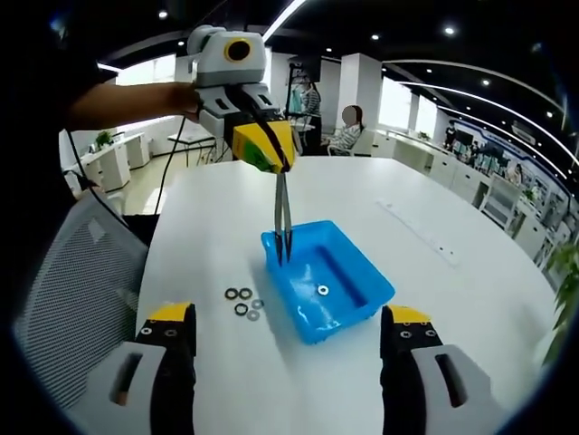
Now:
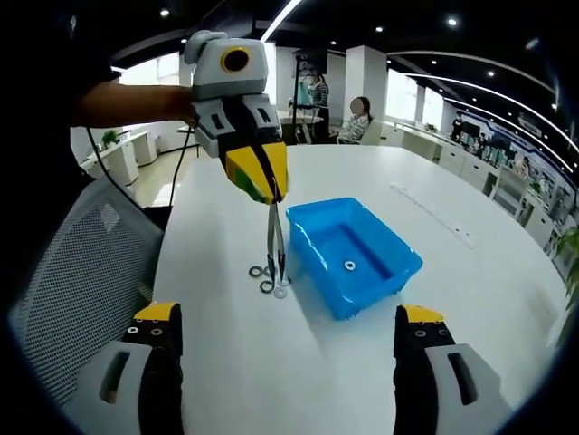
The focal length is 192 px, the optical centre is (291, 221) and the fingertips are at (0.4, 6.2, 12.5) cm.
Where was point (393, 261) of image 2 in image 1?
[367, 288]
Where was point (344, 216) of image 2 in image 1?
[321, 238]
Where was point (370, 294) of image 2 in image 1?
[340, 321]
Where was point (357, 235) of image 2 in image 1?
[334, 258]
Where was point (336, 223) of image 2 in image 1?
[313, 245]
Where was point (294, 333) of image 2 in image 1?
[265, 354]
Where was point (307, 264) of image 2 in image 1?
[280, 287]
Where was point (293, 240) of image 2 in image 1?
[268, 263]
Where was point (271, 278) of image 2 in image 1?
[245, 300]
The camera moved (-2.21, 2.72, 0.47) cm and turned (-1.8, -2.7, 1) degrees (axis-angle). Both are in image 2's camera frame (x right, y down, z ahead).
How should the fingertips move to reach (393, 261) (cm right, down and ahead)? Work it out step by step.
Same point in image 1: (367, 288)
Lens distortion: too large to triangulate
Estimated depth ≈ 23.1 cm
Right of the camera ≈ 14.1 cm
Down from the camera ≈ 5.4 cm
Offset = (right, down, depth) − fingertips = (14.1, 5.4, 23.1) − (0.4, 6.2, 12.5) = (13.7, -0.8, 10.6) cm
If I closed now, would that point be between the fingertips? no
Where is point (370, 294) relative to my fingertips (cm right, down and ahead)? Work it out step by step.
Same point in image 1: (340, 321)
Lens distortion: too large to triangulate
Estimated depth ≈ 16.0 cm
Right of the camera ≈ 7.5 cm
Down from the camera ≈ 6.9 cm
Offset = (right, down, depth) − fingertips = (7.5, 6.9, 16.0) − (0.4, 6.2, 12.5) = (7.1, 0.7, 3.5) cm
If I closed now, would that point be between the fingertips? no
